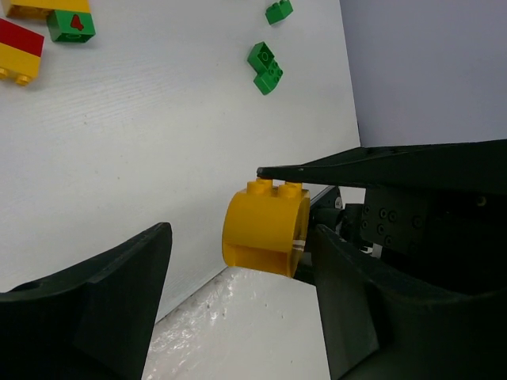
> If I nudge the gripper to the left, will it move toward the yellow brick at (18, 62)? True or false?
True.
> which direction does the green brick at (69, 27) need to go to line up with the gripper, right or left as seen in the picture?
Right.
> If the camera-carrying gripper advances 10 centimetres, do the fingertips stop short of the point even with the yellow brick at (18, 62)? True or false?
True.
